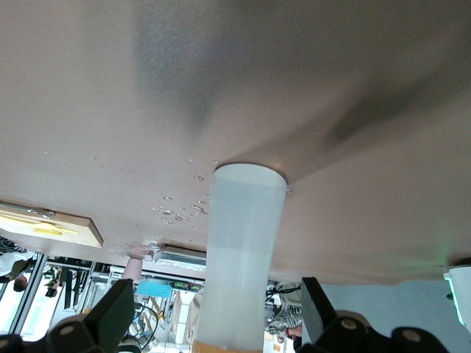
How far must the arm move sideways so the gripper is aligned with the bottle at (x=243, y=251) in mm? A rough figure will do. Write numbers in words.
Answer:
sixteen millimetres right
Checking: how far is the bottle at (x=243, y=251) from my camera right now in mm? A rough figure will do. Write numbers in words.
Answer:
two hundred twenty-two millimetres
